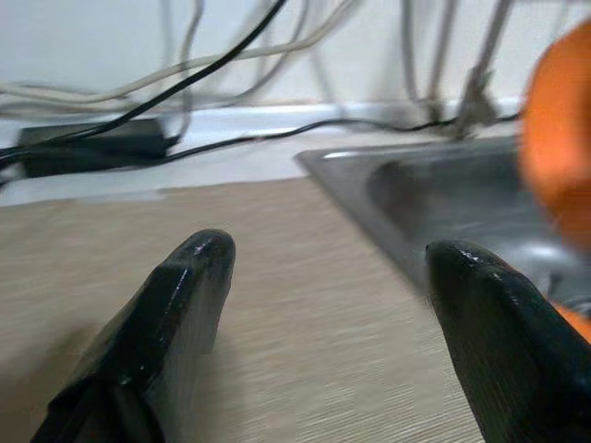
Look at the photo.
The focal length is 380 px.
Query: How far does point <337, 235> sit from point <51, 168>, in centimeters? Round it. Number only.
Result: 27
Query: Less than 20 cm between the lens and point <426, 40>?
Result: no
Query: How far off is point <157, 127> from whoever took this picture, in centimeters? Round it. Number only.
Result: 38
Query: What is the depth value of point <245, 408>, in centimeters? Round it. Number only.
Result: 16
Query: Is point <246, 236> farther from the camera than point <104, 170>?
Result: no
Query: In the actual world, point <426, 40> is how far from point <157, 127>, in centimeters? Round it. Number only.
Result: 37
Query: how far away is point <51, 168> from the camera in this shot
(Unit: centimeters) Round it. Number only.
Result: 34
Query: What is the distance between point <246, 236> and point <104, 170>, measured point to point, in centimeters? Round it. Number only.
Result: 18
